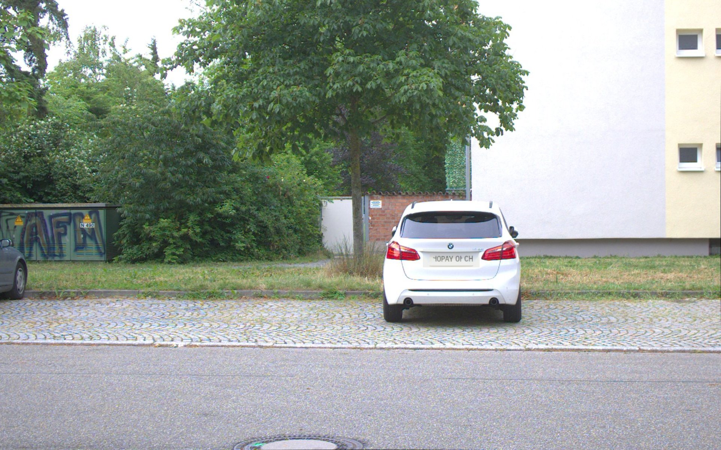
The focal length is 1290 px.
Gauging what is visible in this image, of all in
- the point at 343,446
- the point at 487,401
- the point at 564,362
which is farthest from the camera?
the point at 564,362

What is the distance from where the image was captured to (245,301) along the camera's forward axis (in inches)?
772

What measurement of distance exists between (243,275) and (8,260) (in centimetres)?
590

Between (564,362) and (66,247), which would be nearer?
(564,362)

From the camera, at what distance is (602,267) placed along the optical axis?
25.6 meters

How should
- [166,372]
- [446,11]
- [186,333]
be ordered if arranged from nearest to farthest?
1. [166,372]
2. [186,333]
3. [446,11]

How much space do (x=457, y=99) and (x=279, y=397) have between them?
11.9 m

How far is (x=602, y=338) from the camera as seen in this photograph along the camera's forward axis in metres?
15.0

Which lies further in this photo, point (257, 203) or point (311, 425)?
point (257, 203)

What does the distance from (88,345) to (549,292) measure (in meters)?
7.91

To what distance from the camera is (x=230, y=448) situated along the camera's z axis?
748 centimetres

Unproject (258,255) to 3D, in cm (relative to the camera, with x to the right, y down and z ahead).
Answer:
(-229, 82, 2978)

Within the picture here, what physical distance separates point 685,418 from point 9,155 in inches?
1090

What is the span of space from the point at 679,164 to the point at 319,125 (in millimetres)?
12827

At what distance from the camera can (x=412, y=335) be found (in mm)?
15421

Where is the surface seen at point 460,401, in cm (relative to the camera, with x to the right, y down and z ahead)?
(75, 132, 943)

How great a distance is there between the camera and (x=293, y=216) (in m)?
30.4

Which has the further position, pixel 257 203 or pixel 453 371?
pixel 257 203

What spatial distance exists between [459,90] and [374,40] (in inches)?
64.9

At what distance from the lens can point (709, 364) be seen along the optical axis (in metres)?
12.3

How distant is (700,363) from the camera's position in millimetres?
12288

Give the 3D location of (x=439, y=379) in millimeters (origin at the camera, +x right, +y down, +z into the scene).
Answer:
(677, 1316, 10724)

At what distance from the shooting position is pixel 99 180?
28.7m
